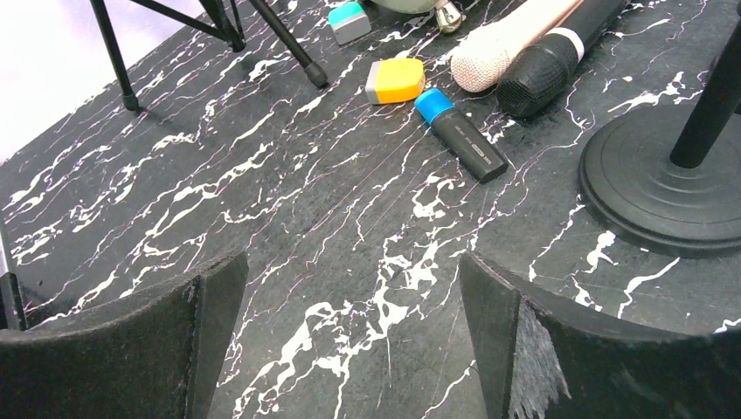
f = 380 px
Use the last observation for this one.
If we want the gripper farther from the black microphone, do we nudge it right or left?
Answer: left
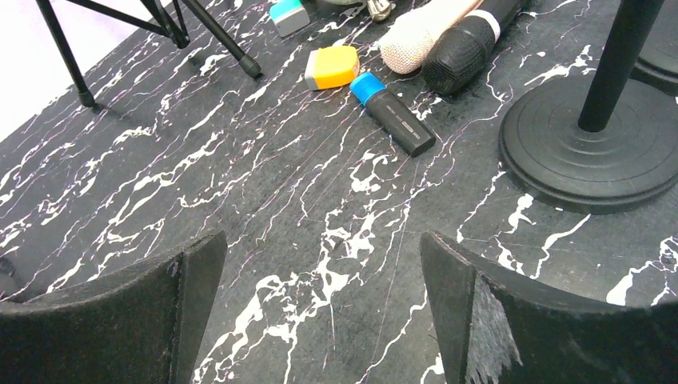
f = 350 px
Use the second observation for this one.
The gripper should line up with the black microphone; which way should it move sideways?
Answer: right
